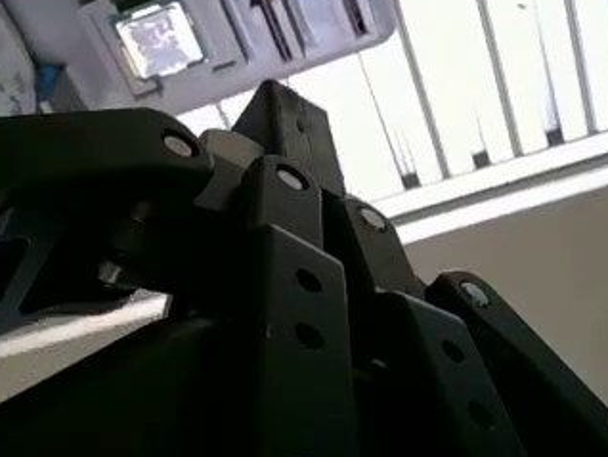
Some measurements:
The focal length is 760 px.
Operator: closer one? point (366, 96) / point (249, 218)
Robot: Point (249, 218)
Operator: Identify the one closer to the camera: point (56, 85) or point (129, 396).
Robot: Point (129, 396)
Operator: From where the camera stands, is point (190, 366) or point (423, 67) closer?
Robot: Point (190, 366)
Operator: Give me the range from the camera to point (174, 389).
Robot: About 78 mm
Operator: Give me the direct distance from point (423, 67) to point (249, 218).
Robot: About 296 mm
